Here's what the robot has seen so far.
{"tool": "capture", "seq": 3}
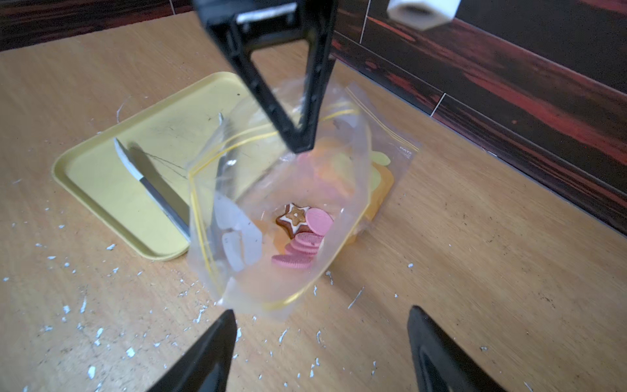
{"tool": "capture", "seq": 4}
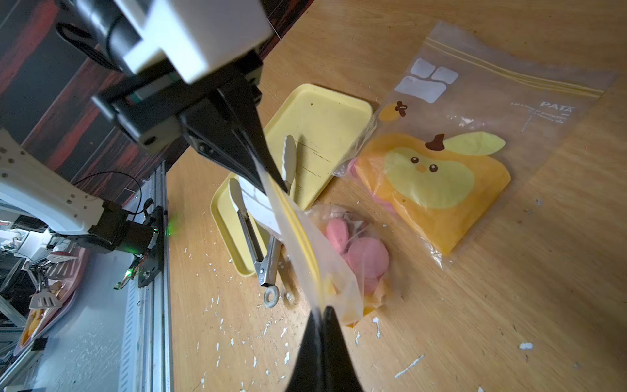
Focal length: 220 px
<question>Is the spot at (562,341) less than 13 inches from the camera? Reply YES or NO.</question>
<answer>YES</answer>
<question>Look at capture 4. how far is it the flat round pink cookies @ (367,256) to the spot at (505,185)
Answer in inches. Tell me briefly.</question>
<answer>About 5.4 inches, straight-line.</answer>
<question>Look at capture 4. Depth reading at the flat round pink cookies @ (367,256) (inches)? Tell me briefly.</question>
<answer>Its depth is about 9.0 inches.</answer>
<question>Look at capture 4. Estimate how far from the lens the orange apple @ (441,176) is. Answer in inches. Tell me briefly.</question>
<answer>It's 8.3 inches away.</answer>
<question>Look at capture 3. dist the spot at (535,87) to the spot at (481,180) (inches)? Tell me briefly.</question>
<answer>approx 6.5 inches</answer>
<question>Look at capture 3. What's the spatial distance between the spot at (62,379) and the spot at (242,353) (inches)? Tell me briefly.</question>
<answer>Close to 5.9 inches.</answer>
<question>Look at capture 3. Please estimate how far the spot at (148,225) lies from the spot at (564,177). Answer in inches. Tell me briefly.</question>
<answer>The distance is about 26.9 inches.</answer>
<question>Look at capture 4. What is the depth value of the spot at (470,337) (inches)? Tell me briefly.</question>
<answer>Its depth is about 6.8 inches.</answer>
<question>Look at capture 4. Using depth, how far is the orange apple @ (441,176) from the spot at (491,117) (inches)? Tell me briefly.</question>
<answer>It's about 3.4 inches.</answer>
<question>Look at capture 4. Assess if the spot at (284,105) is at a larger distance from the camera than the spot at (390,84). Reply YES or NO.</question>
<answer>YES</answer>
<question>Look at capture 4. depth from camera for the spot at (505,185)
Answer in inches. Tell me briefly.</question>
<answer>About 7.7 inches.</answer>
